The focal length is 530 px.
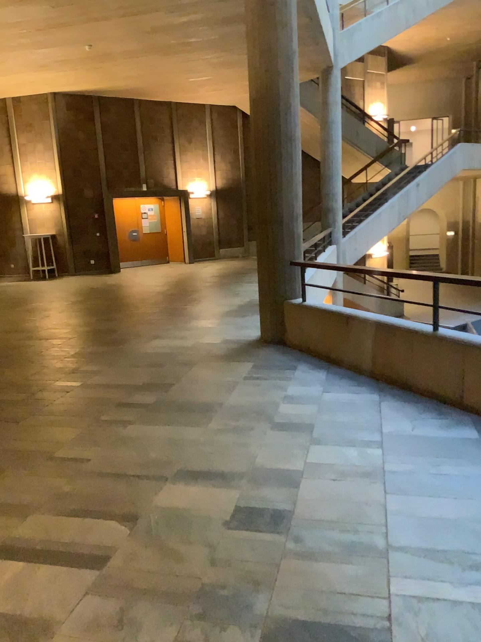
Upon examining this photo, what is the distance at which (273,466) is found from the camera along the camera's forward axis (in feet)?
10.4

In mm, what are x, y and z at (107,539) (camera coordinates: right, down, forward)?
(-629, 1075, 2541)

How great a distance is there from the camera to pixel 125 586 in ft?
7.24

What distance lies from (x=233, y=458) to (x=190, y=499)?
1.64ft

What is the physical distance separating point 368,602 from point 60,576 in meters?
1.29

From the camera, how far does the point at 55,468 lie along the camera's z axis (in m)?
3.31

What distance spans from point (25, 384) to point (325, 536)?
3.47m

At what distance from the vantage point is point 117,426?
3.89m

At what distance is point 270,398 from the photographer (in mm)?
4309

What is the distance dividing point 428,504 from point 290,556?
815 millimetres

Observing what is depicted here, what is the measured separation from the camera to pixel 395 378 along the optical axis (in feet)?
14.7

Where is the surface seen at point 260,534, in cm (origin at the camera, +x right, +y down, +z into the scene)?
(10, 104, 252)

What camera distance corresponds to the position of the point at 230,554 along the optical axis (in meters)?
2.39

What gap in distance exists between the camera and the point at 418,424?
3.68 metres

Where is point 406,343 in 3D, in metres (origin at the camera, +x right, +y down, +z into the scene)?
(1.37, 0.24, 4.37)

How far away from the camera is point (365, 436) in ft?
11.5

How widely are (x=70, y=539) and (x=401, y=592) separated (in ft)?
5.00
